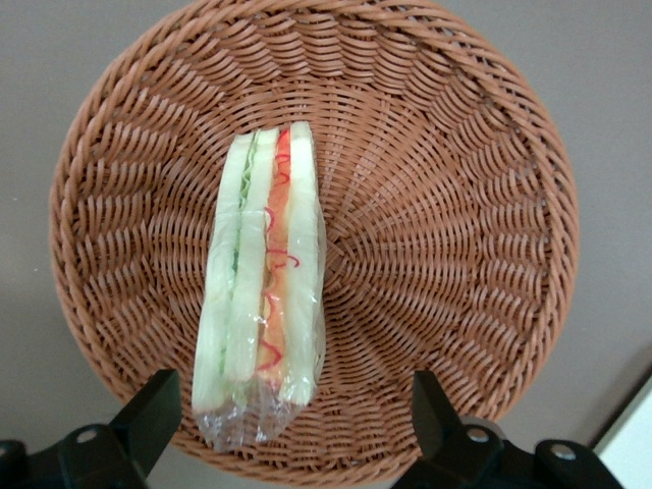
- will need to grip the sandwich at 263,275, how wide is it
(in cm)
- Approx. 5.2 cm
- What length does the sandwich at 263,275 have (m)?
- Approx. 0.158 m
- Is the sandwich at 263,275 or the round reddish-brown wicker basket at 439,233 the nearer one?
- The sandwich
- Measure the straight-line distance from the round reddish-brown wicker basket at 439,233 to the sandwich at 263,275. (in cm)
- Approx. 12.9 cm
